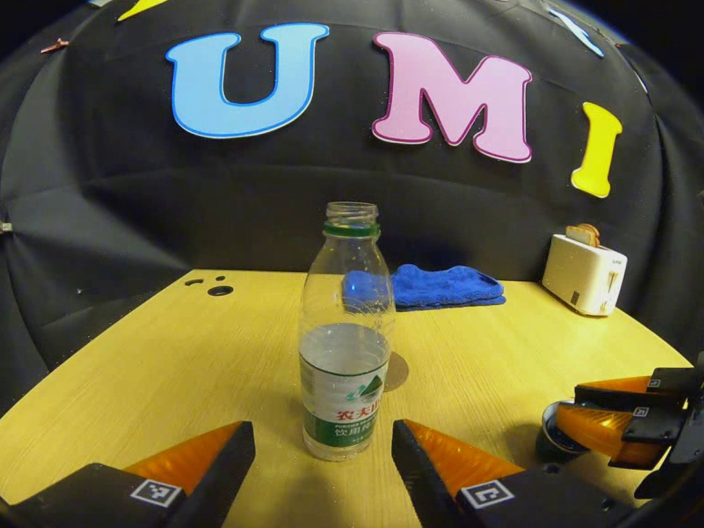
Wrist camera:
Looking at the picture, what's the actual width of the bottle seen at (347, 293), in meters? 0.057 meters
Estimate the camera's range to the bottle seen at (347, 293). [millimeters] 159 millimeters
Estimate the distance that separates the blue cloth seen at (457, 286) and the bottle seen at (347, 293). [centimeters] 46.7 centimeters
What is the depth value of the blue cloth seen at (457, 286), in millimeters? 543 millimeters
